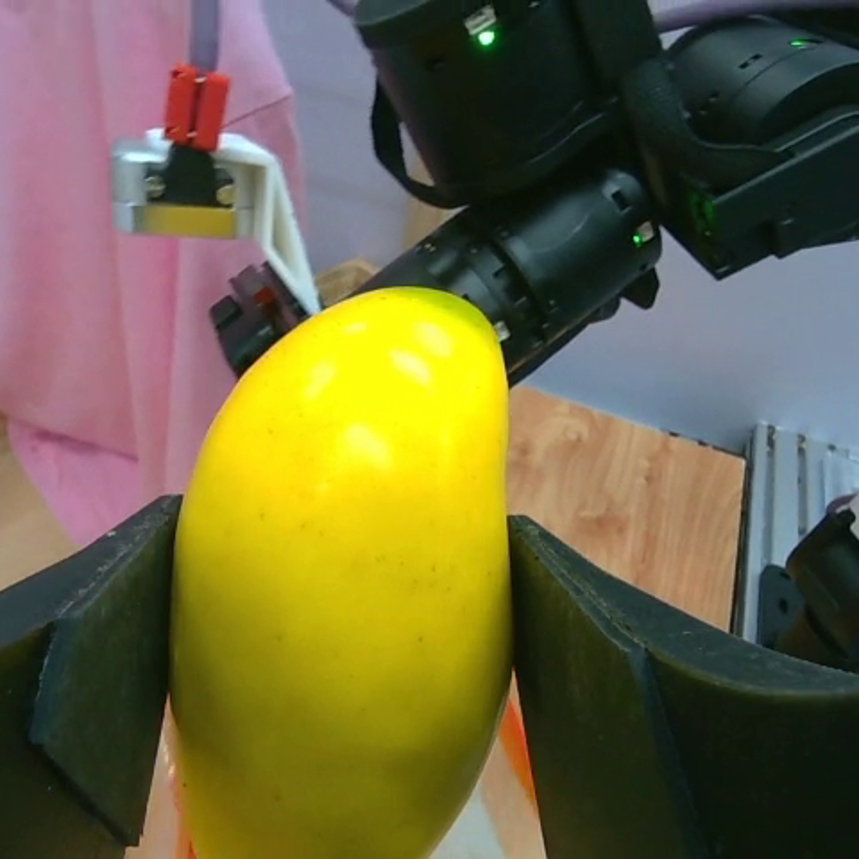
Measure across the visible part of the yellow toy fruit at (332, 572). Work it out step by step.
Real size ≈ 5.5 cm
Endpoints: (176, 572), (507, 572)
Size in the image = 507 - 176 = 331 px
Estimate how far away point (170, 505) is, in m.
0.141
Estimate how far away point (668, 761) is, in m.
0.069
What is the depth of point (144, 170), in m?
0.188
